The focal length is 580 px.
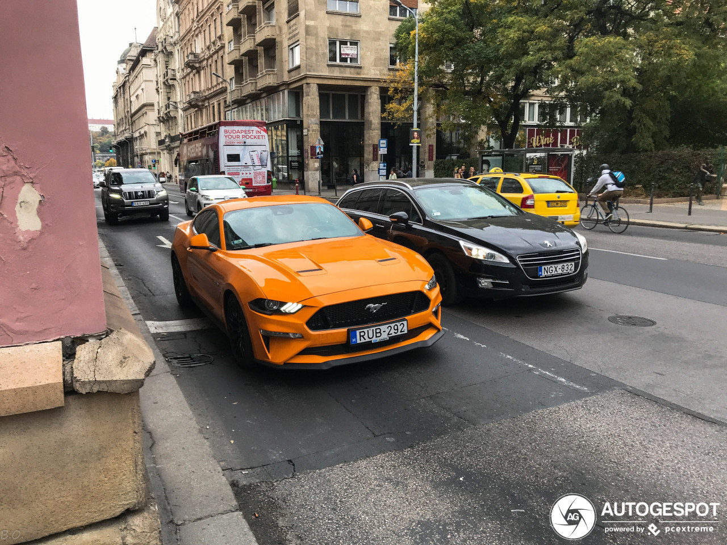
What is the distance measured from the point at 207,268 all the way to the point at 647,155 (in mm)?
26517

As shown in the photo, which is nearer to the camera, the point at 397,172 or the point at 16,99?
the point at 16,99

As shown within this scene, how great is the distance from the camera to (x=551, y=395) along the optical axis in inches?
188

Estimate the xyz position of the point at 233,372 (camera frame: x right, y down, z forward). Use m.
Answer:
(-1.22, 0.93, 5.44)

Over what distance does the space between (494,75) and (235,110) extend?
34255 millimetres

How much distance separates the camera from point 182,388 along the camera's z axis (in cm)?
509

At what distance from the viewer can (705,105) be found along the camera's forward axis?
3030cm

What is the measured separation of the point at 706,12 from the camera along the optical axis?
2516 cm

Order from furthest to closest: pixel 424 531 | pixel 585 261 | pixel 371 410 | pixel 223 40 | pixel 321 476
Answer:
1. pixel 223 40
2. pixel 585 261
3. pixel 371 410
4. pixel 321 476
5. pixel 424 531

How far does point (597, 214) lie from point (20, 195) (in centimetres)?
1754

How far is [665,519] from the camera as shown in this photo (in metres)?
3.10

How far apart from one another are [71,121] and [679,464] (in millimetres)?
3834

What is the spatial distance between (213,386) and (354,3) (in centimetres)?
4311

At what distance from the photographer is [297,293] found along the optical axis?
4883mm

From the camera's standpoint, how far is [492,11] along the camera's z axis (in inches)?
1214

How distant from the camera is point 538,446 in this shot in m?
3.90

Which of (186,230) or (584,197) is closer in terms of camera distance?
(186,230)

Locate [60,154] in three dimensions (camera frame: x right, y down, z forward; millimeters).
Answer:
(-1215, -475, 2340)

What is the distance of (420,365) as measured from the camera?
18.2 ft

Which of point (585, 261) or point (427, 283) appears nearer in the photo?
point (427, 283)

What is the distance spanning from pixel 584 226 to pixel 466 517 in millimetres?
16065

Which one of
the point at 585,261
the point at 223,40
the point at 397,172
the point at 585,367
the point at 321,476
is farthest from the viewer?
the point at 223,40

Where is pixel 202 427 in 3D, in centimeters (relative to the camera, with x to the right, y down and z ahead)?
(-119, 115, 430)
